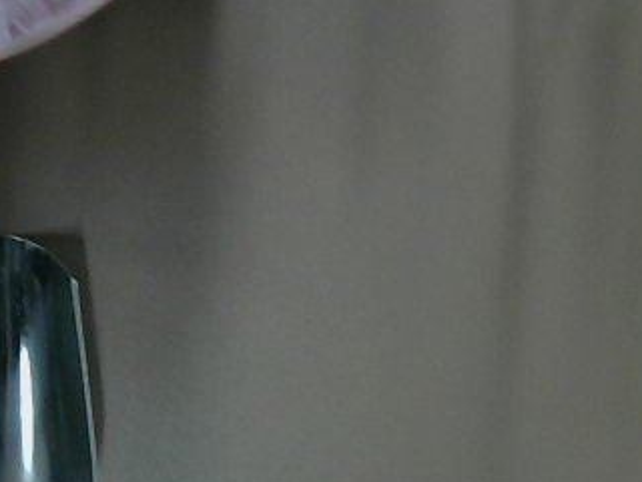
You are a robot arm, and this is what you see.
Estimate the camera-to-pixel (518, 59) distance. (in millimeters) approximately 367 millimeters
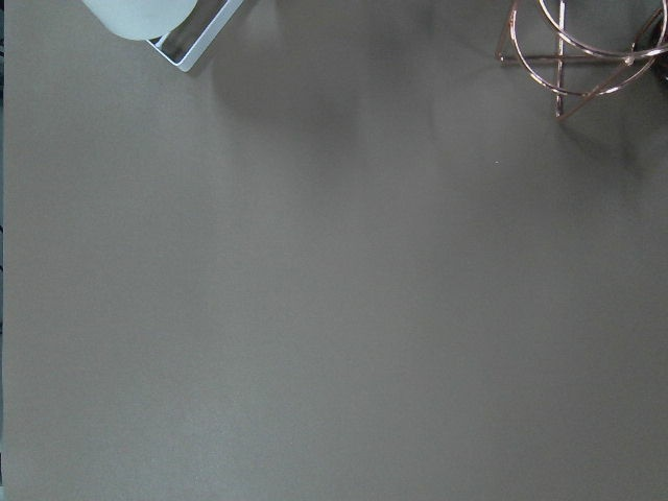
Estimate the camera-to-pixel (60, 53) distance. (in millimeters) approximately 419 millimeters
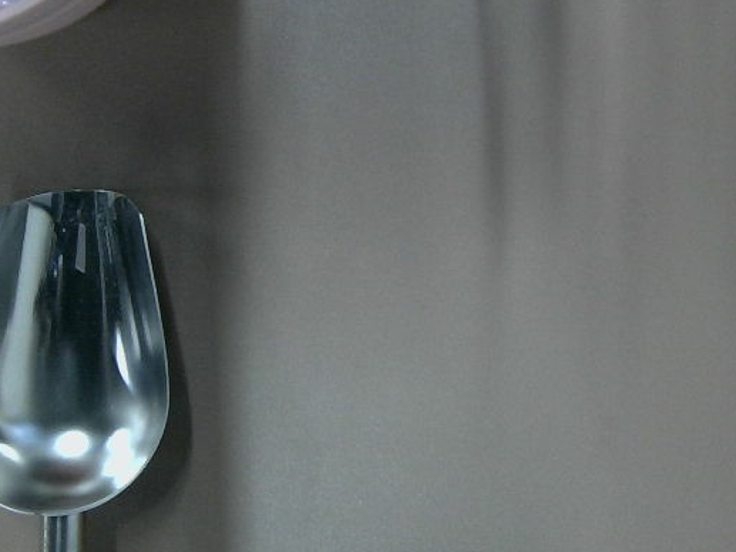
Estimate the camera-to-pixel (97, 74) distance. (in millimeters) approximately 323 millimeters
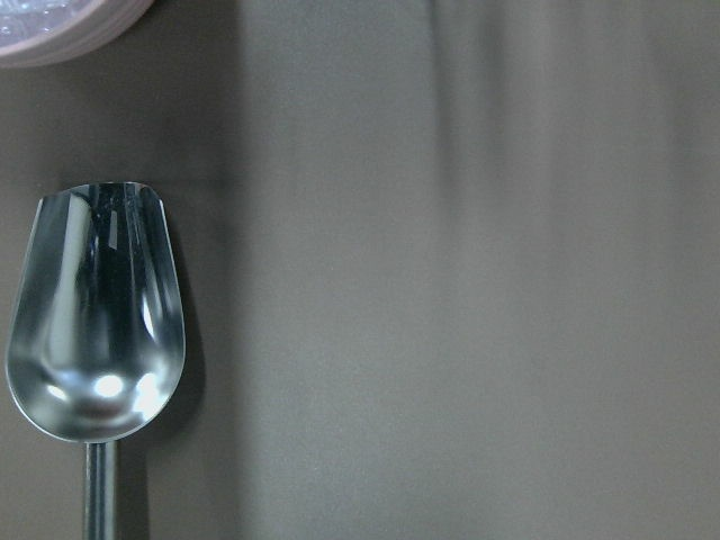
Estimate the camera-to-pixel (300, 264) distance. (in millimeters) approximately 325 millimeters
